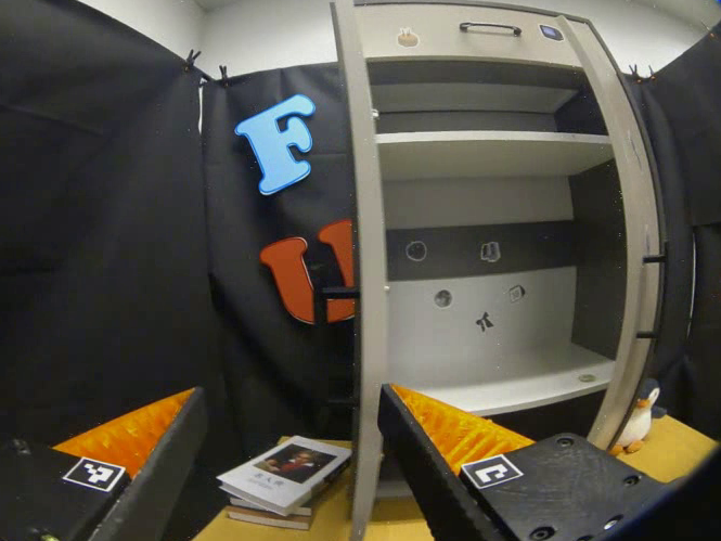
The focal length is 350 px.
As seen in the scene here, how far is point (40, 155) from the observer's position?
1.410ft

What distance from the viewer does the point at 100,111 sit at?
55.7 centimetres

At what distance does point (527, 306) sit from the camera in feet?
2.289

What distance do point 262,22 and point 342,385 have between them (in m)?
1.946

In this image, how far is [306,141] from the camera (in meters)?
0.999

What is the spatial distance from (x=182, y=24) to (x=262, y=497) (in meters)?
2.149

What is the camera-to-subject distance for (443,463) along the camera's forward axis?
0.088 metres

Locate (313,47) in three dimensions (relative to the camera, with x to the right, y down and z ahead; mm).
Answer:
(-175, -1198, 1343)

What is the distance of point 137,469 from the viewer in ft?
0.237

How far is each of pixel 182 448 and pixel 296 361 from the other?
40.90 inches

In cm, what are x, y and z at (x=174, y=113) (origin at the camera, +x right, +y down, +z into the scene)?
(-52.7, -51.5, 81.6)

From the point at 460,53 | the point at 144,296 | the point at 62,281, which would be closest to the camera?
the point at 460,53

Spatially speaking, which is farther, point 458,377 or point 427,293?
point 427,293

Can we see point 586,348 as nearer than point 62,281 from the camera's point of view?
No

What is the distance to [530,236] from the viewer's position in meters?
0.682

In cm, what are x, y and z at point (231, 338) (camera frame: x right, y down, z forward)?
(-41.1, 26.1, 107.2)

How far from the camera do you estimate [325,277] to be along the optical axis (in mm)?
1052

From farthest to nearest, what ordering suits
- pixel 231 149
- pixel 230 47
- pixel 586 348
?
pixel 230 47 > pixel 231 149 > pixel 586 348

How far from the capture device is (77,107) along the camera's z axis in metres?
0.491

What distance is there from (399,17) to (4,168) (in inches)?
29.86

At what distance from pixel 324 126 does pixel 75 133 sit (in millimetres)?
720

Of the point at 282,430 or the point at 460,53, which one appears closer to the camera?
the point at 460,53

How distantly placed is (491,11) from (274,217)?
869 millimetres
